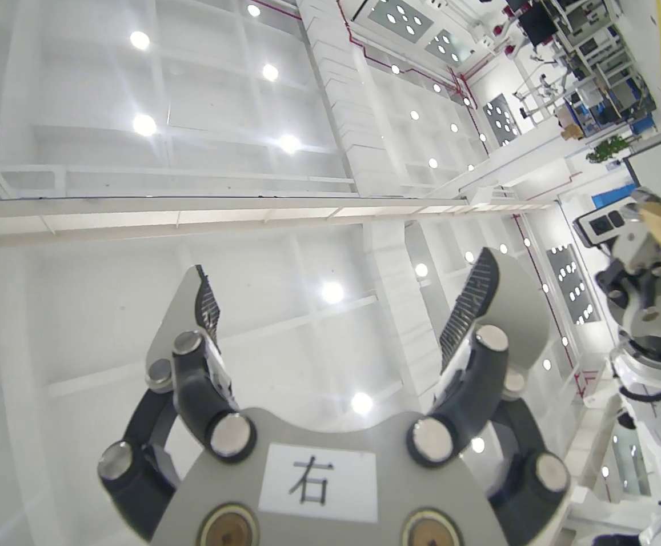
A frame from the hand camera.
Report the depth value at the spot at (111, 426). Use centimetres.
about 255.4 cm
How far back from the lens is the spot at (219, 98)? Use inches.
about 135.3 in
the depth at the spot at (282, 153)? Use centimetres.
about 379.4 cm
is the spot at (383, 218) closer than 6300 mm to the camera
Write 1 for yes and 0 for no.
1
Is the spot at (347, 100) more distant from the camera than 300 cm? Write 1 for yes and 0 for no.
1
